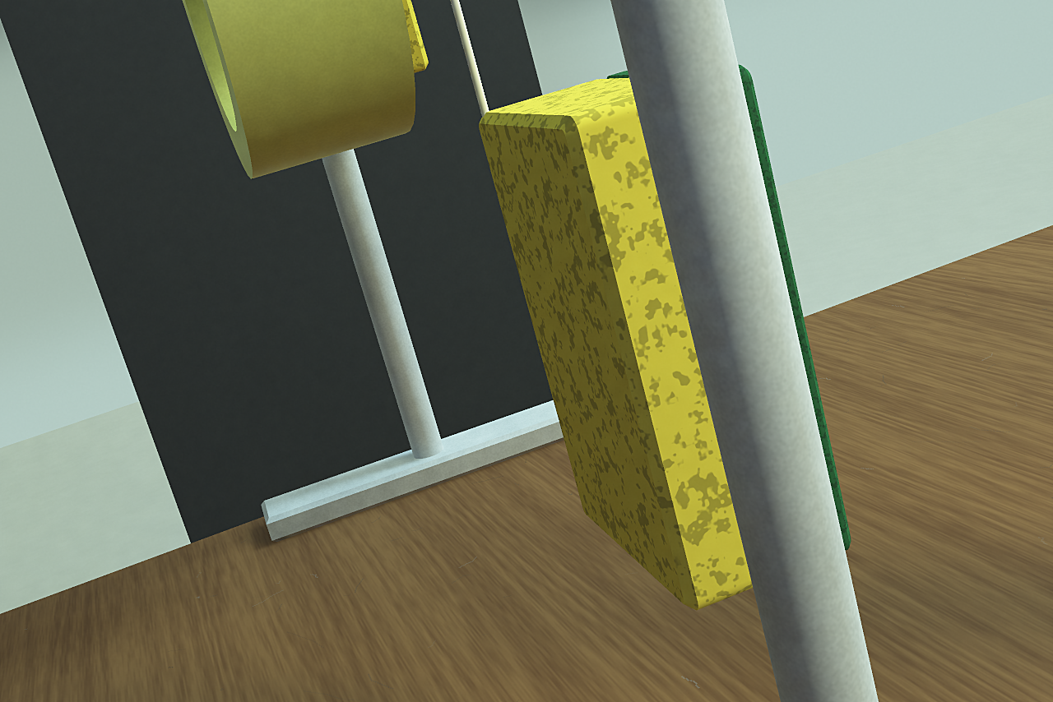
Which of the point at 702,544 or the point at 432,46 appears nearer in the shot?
the point at 702,544

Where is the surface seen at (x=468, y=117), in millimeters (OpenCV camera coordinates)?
(-62, -252, 1392)

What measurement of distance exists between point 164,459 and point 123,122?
34.8cm

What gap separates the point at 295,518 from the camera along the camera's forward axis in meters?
0.575

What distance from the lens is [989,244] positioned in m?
3.361

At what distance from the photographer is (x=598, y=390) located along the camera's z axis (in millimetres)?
264

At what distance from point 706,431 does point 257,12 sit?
0.534 feet

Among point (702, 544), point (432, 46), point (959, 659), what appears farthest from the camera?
point (432, 46)

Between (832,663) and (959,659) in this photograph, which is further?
(959,659)

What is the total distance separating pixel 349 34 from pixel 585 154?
12.8cm

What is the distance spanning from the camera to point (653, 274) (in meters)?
0.238

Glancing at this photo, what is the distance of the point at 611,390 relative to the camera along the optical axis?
255mm

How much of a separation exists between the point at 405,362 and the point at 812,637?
40.9cm

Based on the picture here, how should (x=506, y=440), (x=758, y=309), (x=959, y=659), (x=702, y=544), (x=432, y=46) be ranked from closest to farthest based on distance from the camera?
(x=758, y=309), (x=702, y=544), (x=959, y=659), (x=506, y=440), (x=432, y=46)

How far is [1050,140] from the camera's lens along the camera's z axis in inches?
172.53

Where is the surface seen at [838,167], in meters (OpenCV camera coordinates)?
(1.194, -0.703, 4.943)

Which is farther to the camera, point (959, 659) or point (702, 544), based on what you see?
point (959, 659)

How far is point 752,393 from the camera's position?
0.178 m

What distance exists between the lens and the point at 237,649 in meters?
0.478

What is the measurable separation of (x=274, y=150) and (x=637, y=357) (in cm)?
15.7

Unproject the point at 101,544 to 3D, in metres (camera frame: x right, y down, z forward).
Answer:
(-0.965, 0.440, 2.937)

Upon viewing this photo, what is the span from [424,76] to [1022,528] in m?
1.055

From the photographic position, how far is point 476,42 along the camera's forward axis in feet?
4.532
